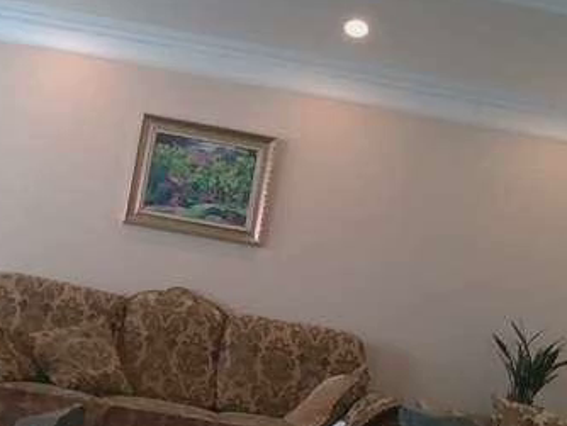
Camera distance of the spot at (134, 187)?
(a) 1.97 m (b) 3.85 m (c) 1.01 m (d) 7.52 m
b
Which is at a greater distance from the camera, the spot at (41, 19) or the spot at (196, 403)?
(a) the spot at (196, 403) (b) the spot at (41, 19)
b
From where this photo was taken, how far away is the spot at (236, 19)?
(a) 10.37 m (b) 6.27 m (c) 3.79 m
c
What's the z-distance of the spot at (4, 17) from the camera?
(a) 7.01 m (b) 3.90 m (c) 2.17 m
b
